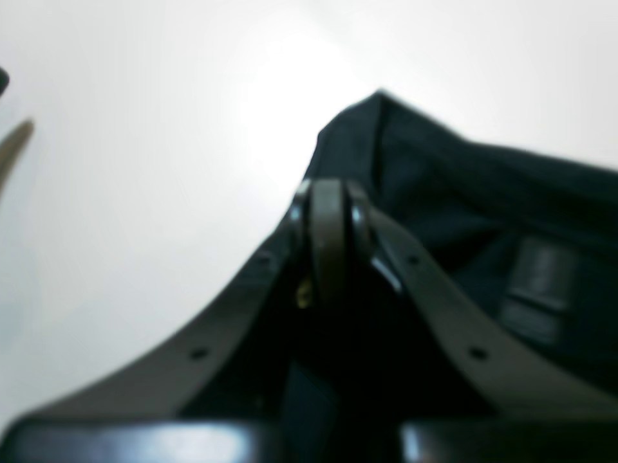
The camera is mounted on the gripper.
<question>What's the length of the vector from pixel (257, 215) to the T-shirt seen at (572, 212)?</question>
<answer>0.170 m.</answer>
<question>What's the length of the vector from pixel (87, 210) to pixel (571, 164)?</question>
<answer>0.298 m.</answer>
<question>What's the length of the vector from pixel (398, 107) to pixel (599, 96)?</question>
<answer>0.117 m.</answer>
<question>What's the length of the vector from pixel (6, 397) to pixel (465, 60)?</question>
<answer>0.344 m.</answer>
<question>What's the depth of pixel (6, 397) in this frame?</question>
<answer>0.216 m.</answer>
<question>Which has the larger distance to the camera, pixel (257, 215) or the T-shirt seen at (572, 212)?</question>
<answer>Pixel (257, 215).</answer>
